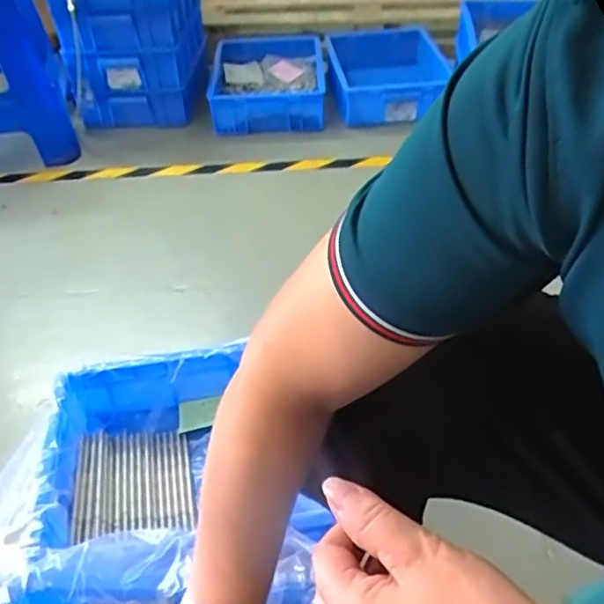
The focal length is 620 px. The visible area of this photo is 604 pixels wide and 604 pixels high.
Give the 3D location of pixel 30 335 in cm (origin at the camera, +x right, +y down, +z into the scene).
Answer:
(-50.7, 6.2, 116.5)

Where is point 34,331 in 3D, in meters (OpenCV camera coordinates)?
(-0.502, 0.055, 1.172)

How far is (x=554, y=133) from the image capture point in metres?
0.240

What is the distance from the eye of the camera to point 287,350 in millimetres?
366

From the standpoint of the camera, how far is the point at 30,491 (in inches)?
31.67

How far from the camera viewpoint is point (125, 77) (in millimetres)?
1564

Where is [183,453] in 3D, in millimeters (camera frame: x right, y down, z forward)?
(-173, 222, 911)

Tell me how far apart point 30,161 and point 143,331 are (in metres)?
1.020

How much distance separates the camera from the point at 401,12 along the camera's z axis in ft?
6.043

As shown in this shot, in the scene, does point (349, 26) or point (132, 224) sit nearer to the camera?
point (132, 224)

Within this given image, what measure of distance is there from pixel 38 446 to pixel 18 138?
3.717 ft

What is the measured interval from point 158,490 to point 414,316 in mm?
657

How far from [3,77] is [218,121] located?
85.0 centimetres

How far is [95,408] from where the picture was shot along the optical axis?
0.966 metres

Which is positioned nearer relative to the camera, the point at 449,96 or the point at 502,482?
the point at 449,96

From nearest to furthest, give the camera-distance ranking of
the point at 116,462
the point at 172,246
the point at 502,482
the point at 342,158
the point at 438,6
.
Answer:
the point at 502,482 → the point at 116,462 → the point at 172,246 → the point at 342,158 → the point at 438,6

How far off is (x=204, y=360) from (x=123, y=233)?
572 millimetres

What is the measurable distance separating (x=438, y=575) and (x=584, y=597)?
1.894 ft

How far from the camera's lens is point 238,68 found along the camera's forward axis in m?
1.651

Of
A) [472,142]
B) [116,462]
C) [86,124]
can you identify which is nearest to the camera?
[472,142]

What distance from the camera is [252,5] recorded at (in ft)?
5.934

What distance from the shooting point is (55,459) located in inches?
31.82

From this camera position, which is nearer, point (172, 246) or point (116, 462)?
point (116, 462)
